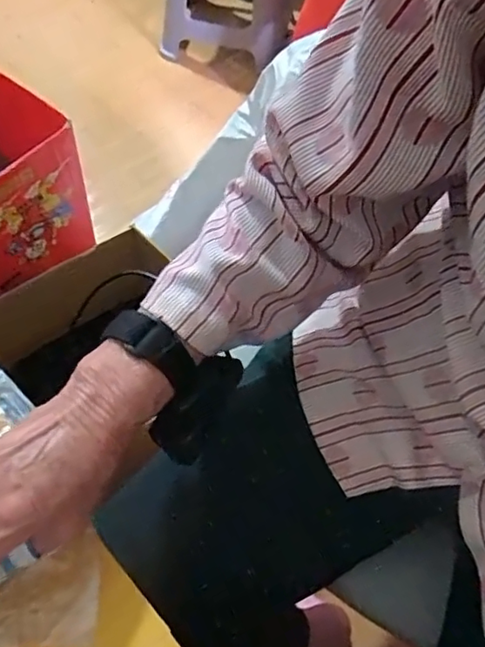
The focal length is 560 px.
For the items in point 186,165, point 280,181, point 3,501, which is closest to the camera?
point 3,501

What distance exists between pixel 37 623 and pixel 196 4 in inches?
64.59

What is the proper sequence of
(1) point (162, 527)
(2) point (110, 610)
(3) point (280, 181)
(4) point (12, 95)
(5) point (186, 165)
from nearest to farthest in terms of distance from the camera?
(2) point (110, 610)
(3) point (280, 181)
(1) point (162, 527)
(4) point (12, 95)
(5) point (186, 165)

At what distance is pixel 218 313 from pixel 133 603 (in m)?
0.168

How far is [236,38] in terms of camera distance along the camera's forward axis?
1.382 meters

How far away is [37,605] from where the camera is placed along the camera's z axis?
298 mm

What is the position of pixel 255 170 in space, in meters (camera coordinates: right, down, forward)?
(0.008, -0.093, 0.342)

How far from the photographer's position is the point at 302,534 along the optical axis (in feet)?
1.389

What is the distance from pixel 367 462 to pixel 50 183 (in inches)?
22.53

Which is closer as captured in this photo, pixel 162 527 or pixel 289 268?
pixel 289 268

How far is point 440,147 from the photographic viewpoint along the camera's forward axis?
0.901 feet

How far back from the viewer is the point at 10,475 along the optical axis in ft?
0.904

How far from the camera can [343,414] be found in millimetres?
407

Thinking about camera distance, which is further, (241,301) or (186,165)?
(186,165)

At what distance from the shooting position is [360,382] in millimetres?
404

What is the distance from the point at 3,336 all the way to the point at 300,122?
56.2cm

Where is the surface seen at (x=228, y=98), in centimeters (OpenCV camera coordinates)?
(-3.4, -54.2, 134.7)

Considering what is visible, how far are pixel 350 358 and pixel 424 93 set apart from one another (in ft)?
0.669

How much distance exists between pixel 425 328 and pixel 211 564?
222mm

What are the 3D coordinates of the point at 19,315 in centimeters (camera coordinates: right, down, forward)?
(-29.5, -1.0, 73.1)

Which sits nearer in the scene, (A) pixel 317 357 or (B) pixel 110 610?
(B) pixel 110 610

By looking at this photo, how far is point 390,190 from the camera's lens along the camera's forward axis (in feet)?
0.944

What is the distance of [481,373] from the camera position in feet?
1.065
